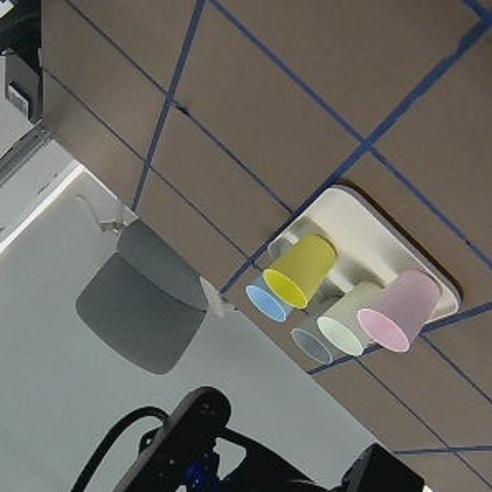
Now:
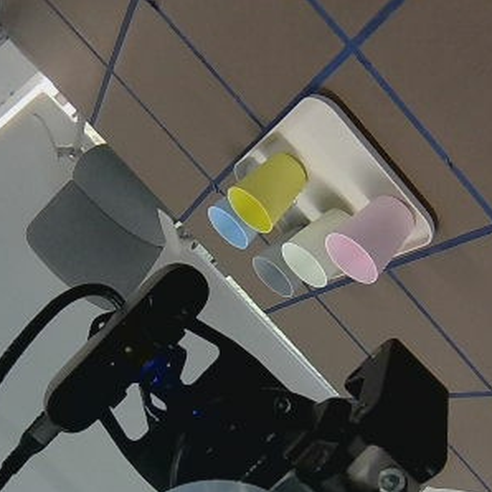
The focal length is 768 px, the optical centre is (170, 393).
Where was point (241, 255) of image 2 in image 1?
[280, 326]
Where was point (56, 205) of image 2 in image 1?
[104, 276]
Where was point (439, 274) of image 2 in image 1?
[470, 338]
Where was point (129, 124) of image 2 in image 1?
[167, 209]
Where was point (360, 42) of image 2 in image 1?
[374, 140]
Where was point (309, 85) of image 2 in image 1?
[331, 176]
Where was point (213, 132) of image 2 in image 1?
[247, 217]
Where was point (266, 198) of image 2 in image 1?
[299, 278]
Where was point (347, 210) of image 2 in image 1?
[377, 283]
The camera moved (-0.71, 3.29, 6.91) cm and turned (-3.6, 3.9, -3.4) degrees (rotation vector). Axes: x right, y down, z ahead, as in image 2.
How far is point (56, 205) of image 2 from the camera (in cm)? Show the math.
Match in image 1: (104, 276)
Lens distortion: small
Without the rotation = (104, 276) rotated by (3.6, -3.9, 3.4) degrees = (59, 220)
Disparity in y = 220 - 205 = 15 px
Pixels from centre = 220 - 393 = -173 px
Depth = (focal length * move down - pixels from centre * move ahead) / disparity = (768 * 3.29 - (-173) * 6.91) / 15 = (2526.72 - (-1195.43)) / 15 = 3722.15 / 15 = 248.1 cm
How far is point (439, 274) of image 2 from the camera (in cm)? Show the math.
Match in image 1: (470, 338)
Lens distortion: small
Without the rotation = (470, 338) rotated by (3.6, -3.9, 3.4) degrees = (417, 307)
Disparity in y = 307 - 274 = 33 px
Pixels from centre = 307 - 393 = -86 px
Depth = (focal length * move down - pixels from centre * move ahead) / disparity = (768 * 3.29 - (-86) * 6.91) / 33 = (2526.72 - (-594.26)) / 33 = 3120.98 / 33 = 94.6 cm
